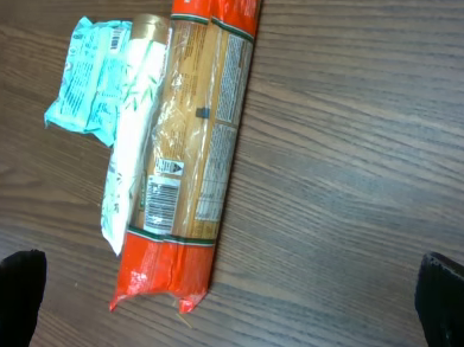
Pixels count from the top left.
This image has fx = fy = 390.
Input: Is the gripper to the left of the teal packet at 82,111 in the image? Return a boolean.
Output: False
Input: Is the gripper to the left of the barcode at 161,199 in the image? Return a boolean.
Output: False
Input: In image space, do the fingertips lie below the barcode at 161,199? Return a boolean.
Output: True
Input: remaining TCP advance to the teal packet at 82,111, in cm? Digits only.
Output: 28
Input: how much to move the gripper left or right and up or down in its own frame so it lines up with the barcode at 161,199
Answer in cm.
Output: left by 5, then down by 10
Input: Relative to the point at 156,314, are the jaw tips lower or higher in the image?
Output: Higher
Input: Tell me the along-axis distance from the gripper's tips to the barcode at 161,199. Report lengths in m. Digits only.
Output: 0.18
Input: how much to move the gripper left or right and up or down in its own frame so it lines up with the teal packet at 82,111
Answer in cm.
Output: left by 15, then down by 7
